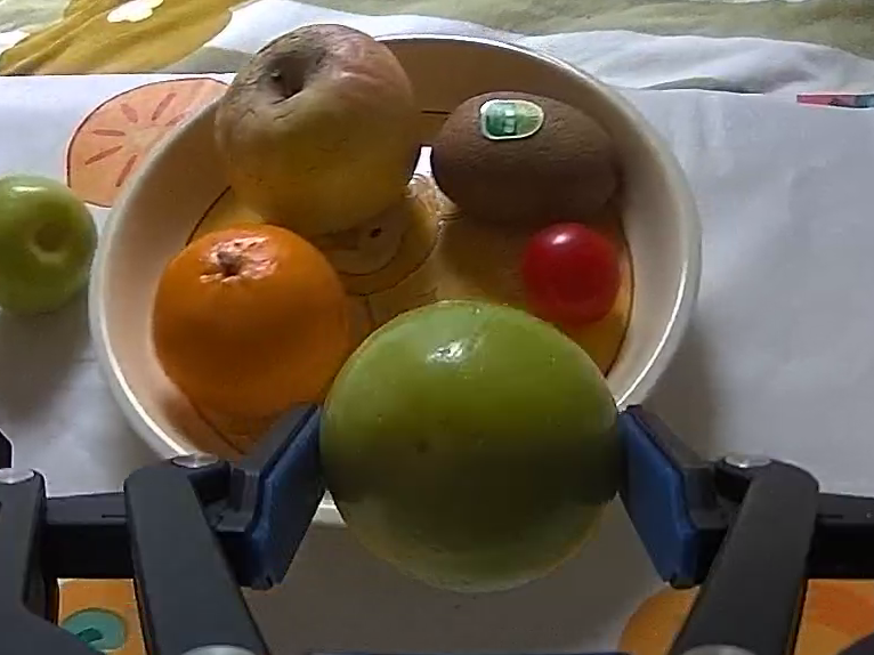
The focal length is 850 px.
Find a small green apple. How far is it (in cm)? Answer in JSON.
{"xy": [31, 236], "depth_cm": 27.8}
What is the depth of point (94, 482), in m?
0.256
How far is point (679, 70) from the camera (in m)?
0.629
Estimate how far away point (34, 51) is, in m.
0.742
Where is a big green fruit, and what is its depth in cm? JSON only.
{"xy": [468, 433], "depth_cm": 11.6}
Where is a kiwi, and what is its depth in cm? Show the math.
Pixel: (519, 159)
Edges: (431, 159), (616, 159)
Size in the image = 616 - 431 = 185 px
Actual size ~ 6.3 cm
Distance from the camera = focal length * actual size / size in the image = 850 * 6.3 / 185 = 28.9 cm
